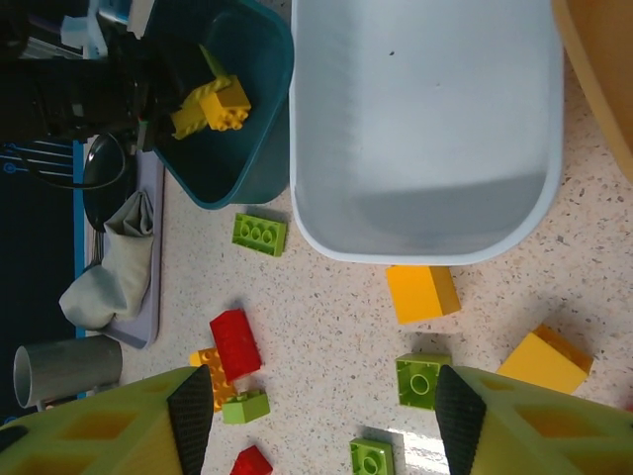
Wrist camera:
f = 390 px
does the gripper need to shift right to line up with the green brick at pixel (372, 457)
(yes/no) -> yes
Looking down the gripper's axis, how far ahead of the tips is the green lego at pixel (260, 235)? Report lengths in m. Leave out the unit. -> 0.264
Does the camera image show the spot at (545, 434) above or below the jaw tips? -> below
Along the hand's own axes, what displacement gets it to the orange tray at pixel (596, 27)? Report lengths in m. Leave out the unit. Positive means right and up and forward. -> 0.145, 0.084, 0.165
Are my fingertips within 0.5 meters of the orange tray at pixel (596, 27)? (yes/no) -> yes
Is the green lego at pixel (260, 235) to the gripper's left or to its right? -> left
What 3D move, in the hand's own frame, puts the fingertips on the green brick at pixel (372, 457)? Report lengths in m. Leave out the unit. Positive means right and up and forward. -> 0.038, -0.198, 0.117
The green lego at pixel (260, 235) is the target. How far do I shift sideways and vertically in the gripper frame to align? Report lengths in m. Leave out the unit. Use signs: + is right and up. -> -0.057, -0.085
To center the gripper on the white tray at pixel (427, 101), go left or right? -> right
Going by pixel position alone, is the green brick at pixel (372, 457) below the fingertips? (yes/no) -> yes
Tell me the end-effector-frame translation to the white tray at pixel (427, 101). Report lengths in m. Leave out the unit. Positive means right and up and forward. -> 0.075, 0.040, 0.221
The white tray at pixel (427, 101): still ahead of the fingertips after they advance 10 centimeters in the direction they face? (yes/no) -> yes
